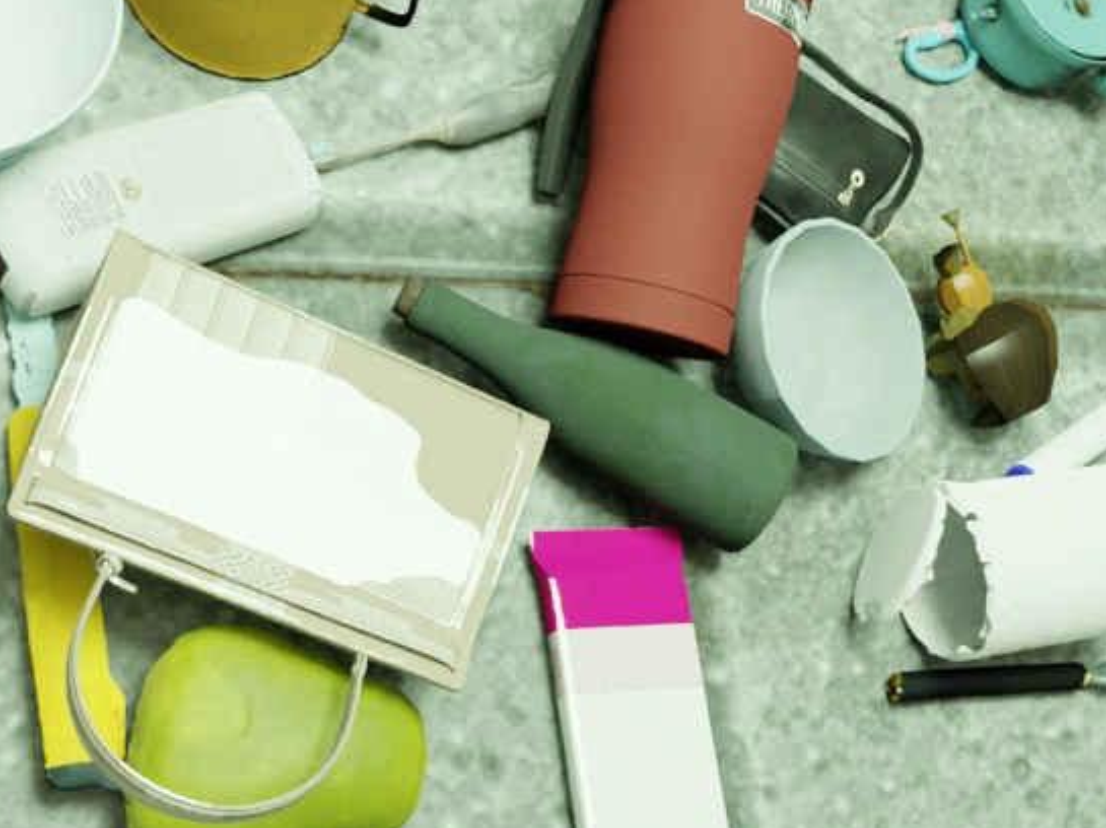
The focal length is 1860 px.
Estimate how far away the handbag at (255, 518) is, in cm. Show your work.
Edges: (342, 329), (139, 804)
True span across the view ≈ 17.9 cm
Apparent span = √((342 - 139)² + (804 - 329)²) = 517 px
Depth = focal length · true span / apparent span = 1860 · 17.9 / 517 = 64.4 cm
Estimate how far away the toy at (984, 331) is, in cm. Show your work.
Edges: (933, 260), (1049, 400)
True span across the view ≈ 8.3 cm
Apparent span = √((1049 - 933)² + (400 - 260)²) = 182 px
Depth = focal length · true span / apparent span = 1860 · 8.3 / 182 = 84.8 cm
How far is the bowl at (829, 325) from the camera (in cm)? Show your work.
Edges: (829, 218), (829, 458)
True span across the view ≈ 10.5 cm
Apparent span = 458 - 218 = 240 px
Depth = focal length · true span / apparent span = 1860 · 10.5 / 240 = 81.4 cm
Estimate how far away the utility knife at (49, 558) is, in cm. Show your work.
Edges: (27, 315), (92, 788)
True span across the view ≈ 17.4 cm
Apparent span = √((92 - 27)² + (788 - 315)²) = 477 px
Depth = focal length · true span / apparent span = 1860 · 17.4 / 477 = 67.8 cm
